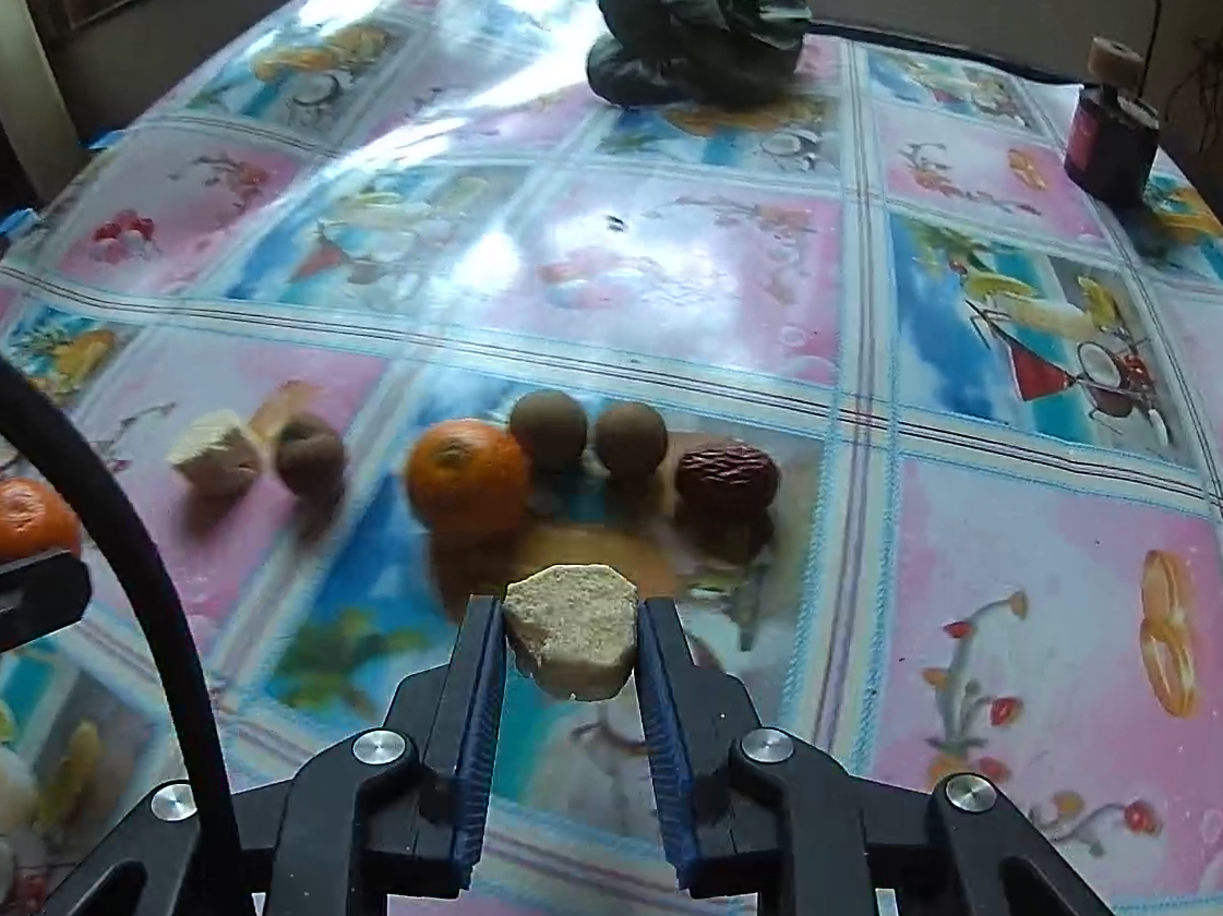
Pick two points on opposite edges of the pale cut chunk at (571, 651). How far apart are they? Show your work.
Actual size ≈ 2.5 cm
Opposite edges: (571, 565), (571, 699)
Apparent size = 699 − 565 = 134 px
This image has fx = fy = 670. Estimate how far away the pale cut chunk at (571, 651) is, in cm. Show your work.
Distance = focal length × actual size ÷ apparent size = 670 × 2.5 ÷ 134 = 12.5 cm
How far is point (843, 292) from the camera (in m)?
0.232
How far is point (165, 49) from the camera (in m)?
1.302
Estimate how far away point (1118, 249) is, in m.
0.243
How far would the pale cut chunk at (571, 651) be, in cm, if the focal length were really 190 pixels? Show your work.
Distance = focal length × actual size ÷ apparent size = 190 × 2.5 ÷ 134 = 3.5 cm
